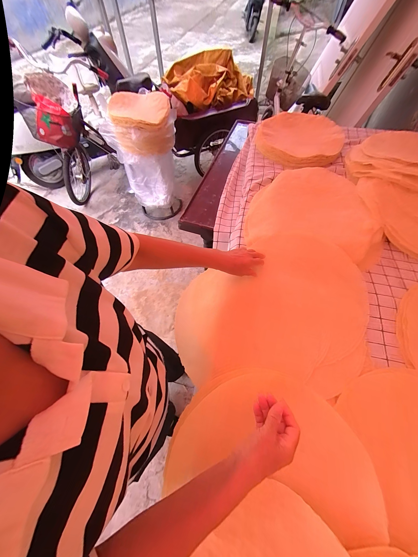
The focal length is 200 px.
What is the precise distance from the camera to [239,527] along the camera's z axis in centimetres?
32.6

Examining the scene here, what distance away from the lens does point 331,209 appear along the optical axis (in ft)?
2.128

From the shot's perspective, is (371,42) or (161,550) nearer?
(161,550)

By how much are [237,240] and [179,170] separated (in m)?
1.857

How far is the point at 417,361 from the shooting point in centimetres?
45.1

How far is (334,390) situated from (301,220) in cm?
46.4

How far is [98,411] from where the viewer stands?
0.187m

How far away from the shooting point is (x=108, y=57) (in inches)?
64.15

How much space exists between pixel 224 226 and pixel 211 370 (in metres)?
0.480

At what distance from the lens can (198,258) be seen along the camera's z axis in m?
0.472

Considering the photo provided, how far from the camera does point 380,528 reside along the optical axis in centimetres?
31.2

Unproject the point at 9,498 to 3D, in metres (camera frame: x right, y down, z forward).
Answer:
(-0.118, 0.130, 0.117)

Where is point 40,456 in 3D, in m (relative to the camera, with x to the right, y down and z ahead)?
(-0.113, 0.120, 0.133)

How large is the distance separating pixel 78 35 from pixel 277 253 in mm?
2389

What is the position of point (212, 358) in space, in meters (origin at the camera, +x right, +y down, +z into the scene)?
(0.009, 0.191, 0.473)

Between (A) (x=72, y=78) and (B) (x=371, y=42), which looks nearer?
(B) (x=371, y=42)

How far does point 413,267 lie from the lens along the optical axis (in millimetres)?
565

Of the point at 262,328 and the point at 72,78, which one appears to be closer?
the point at 262,328

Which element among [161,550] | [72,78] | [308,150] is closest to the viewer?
[161,550]

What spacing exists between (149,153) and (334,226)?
118.6 cm

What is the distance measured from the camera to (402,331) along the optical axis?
484 millimetres

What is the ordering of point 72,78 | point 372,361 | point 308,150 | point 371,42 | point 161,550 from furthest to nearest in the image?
point 72,78, point 371,42, point 308,150, point 372,361, point 161,550

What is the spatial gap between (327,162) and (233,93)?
1278mm
